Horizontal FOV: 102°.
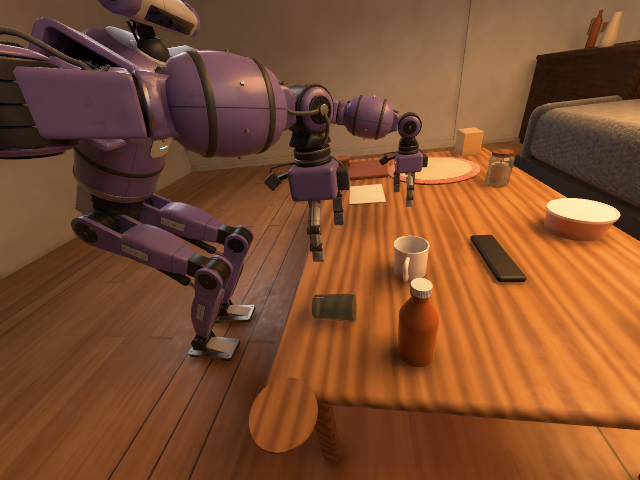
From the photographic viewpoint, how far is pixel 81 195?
884mm

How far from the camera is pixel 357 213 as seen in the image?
1088mm

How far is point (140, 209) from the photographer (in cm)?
96.1

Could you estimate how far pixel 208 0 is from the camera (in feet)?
9.820

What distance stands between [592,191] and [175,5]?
2.193 m

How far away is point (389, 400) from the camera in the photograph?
17.99 inches

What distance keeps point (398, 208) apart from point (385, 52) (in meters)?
2.844

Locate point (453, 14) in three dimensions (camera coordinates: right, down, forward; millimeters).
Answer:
(1413, -2386, 2769)

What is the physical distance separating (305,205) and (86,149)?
1.764 m

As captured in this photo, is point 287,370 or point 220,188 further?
point 220,188

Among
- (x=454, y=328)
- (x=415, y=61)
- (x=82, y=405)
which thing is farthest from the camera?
(x=415, y=61)

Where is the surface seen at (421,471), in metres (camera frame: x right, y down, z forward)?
(0.279, 0.636, 0.719)

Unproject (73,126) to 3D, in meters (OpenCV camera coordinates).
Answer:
(-0.242, -0.111, 0.256)

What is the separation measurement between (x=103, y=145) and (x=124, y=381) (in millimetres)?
1009

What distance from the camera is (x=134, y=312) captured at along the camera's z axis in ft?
4.725

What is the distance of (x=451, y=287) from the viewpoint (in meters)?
0.662

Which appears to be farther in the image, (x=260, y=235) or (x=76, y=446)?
(x=260, y=235)

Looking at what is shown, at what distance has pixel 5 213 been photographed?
1995 millimetres

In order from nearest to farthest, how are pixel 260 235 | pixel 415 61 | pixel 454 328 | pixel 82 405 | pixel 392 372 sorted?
1. pixel 392 372
2. pixel 454 328
3. pixel 82 405
4. pixel 260 235
5. pixel 415 61

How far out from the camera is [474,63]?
2.935m

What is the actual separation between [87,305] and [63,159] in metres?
1.704

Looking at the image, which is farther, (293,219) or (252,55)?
(252,55)

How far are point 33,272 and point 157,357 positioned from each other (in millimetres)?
1691
